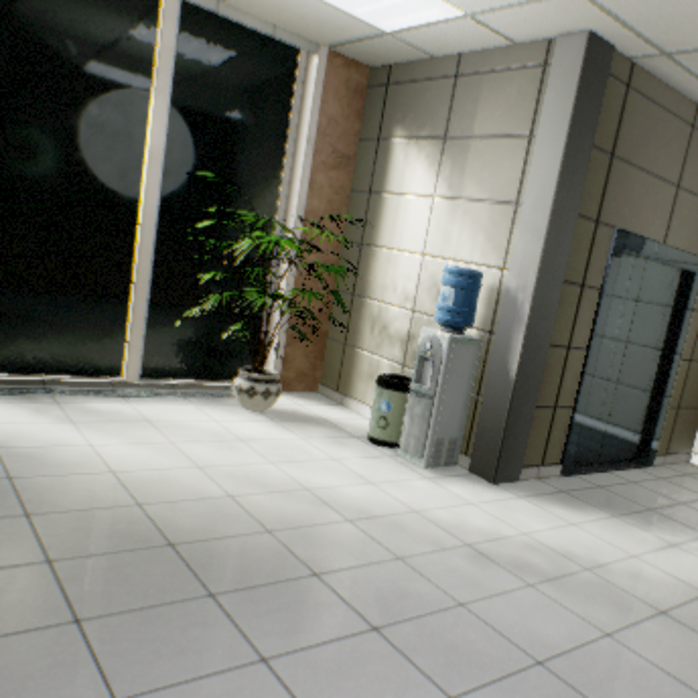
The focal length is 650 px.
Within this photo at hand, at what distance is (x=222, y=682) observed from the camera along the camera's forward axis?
2.28 m

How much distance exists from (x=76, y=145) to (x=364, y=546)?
4063mm

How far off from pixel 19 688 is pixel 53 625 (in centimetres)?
35

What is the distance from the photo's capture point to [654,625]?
294 centimetres

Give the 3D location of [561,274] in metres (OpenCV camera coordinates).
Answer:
(1.61, -0.55, 4.71)

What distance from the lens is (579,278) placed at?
192 inches

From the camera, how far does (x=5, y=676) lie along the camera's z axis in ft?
7.34

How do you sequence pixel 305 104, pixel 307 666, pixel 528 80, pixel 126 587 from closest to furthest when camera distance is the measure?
1. pixel 307 666
2. pixel 126 587
3. pixel 528 80
4. pixel 305 104

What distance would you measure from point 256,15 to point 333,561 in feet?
15.5

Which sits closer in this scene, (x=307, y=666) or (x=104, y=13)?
(x=307, y=666)

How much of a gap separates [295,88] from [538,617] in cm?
531

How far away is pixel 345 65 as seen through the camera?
650cm

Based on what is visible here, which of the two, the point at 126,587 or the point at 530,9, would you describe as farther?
the point at 530,9

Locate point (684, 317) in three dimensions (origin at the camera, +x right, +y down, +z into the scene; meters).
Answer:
(3.22, -0.30, 5.77)

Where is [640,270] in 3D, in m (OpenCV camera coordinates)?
(2.60, -0.70, 5.47)

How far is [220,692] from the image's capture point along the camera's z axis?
223 cm

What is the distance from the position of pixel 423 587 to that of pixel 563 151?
3.12 metres

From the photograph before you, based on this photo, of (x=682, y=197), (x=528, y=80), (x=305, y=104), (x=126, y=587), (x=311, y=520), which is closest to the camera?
(x=126, y=587)

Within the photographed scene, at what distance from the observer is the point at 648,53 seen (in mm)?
4472

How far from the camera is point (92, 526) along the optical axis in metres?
3.36

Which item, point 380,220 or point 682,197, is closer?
point 682,197

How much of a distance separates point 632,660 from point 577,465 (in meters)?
3.10

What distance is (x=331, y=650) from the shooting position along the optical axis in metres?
2.52
